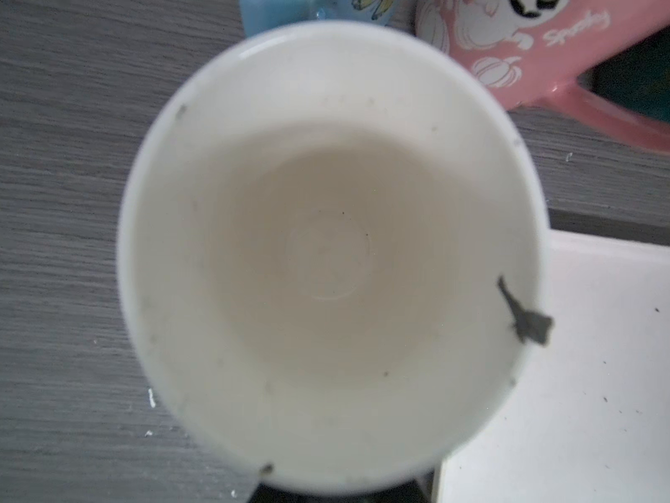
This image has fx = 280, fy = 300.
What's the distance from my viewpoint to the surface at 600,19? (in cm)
Around 8.5 centimeters.
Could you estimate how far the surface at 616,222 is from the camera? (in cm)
Around 17.6 centimeters.
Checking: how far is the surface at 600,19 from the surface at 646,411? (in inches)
Around 8.8 inches.
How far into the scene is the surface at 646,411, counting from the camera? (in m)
Around 0.183 meters.
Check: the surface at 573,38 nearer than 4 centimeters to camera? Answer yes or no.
No.
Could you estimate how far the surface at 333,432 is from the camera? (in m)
Around 0.065 meters.
